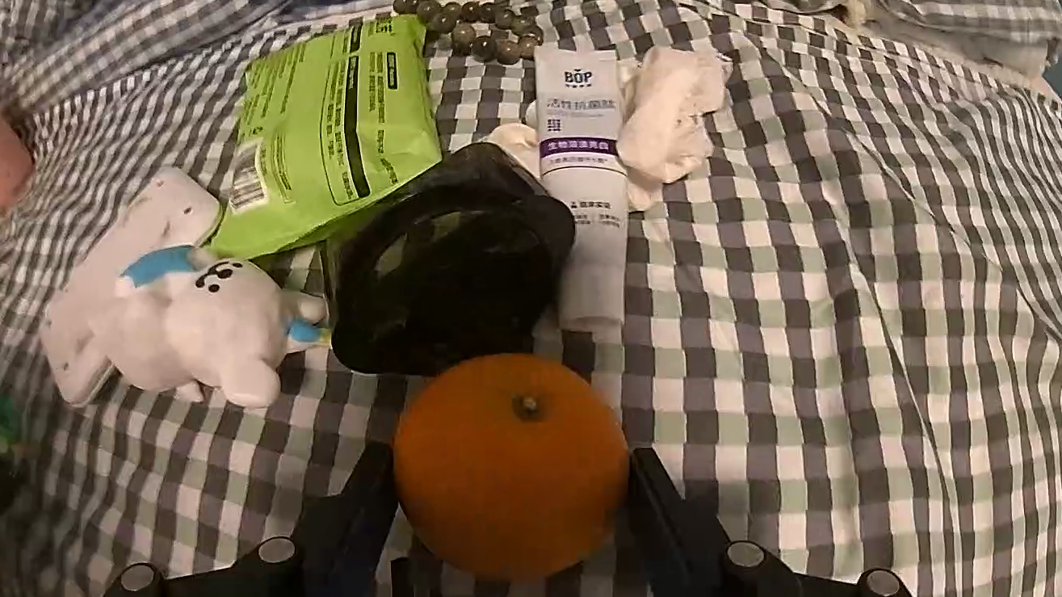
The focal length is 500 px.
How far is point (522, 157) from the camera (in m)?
0.165
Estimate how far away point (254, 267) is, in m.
0.138
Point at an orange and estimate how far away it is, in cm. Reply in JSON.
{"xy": [510, 453], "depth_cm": 9.8}
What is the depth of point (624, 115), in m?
0.162
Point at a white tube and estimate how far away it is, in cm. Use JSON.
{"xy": [577, 85], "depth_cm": 17.1}
